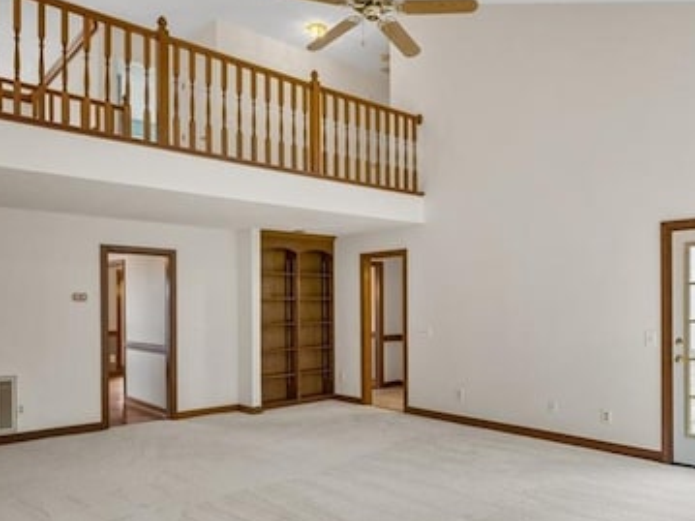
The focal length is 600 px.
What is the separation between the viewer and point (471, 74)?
690cm

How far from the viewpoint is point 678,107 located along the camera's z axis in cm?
510

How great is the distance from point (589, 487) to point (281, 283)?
496 centimetres

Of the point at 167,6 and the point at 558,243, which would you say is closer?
the point at 558,243

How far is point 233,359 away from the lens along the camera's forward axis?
305 inches

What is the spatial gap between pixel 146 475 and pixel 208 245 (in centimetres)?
339

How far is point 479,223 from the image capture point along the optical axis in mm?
6682

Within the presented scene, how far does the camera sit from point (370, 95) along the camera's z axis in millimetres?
9507

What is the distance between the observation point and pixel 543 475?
4.70 meters

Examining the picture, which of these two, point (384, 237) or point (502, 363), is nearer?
point (502, 363)

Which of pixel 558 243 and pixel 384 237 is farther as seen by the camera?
pixel 384 237

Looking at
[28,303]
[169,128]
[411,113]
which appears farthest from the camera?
[411,113]

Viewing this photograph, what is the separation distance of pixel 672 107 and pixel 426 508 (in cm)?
393

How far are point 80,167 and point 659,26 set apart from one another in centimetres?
492

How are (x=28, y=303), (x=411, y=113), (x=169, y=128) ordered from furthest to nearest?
(x=411, y=113) → (x=28, y=303) → (x=169, y=128)

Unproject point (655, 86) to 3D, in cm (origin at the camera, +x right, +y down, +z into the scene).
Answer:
(272, -153, 525)

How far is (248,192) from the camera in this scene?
554 cm

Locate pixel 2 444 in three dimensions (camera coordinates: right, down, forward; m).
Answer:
(-3.38, 1.82, 6.02)

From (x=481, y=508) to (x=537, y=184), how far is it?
3.43m

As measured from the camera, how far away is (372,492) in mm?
4361

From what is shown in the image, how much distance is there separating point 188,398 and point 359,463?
119 inches

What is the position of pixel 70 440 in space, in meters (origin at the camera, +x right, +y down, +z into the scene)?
(-2.80, 1.84, 6.18)

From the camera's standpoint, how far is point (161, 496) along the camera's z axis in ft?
14.3
